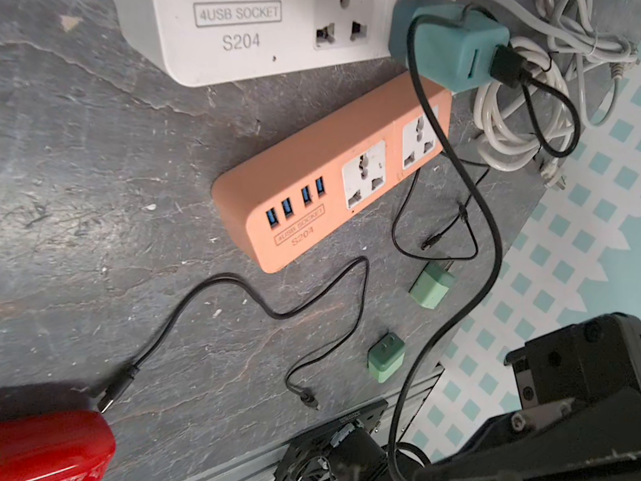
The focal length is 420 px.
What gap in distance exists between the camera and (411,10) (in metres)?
0.199

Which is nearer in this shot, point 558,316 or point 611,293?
point 611,293

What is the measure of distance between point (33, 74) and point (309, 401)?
332 mm

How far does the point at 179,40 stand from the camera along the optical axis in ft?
0.525

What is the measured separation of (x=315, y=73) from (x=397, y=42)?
1.92 inches

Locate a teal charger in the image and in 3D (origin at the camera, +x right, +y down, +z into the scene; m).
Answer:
[452,43], at (0.060, -0.083, 0.185)

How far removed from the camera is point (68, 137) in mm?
187

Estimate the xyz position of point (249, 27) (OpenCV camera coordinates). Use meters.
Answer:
(-0.024, -0.073, 0.171)

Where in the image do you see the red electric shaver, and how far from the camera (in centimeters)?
(11,475), 21.2 centimeters

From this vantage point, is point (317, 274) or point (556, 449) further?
point (317, 274)

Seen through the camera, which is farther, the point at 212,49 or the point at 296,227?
the point at 296,227

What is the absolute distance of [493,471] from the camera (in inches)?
4.68

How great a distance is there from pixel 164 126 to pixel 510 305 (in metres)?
0.673

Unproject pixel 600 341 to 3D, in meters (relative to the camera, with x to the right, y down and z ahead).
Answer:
(0.109, 0.037, 0.142)

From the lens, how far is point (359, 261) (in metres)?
0.365

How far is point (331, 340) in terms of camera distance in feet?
1.338

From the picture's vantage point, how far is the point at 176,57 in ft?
0.532

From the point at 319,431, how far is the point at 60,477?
314 mm

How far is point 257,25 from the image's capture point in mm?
172
